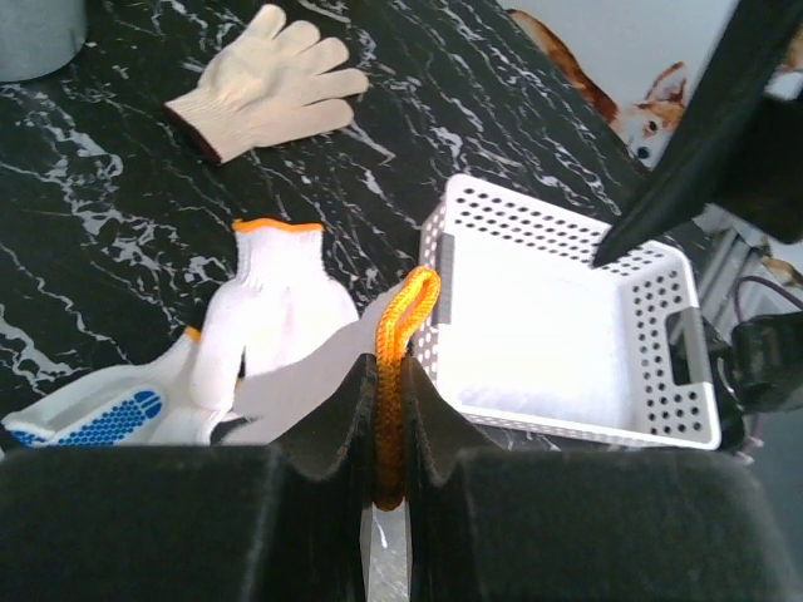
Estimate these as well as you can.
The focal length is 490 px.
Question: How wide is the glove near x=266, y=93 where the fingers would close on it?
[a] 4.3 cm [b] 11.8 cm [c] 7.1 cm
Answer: b

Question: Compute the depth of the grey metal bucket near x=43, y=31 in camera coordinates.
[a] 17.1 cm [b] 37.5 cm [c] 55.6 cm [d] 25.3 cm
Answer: b

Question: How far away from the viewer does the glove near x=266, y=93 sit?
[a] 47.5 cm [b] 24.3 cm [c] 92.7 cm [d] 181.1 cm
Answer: a

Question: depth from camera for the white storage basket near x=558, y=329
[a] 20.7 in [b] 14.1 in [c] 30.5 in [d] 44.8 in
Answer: a

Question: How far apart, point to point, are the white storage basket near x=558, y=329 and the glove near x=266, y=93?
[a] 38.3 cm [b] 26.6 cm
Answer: a

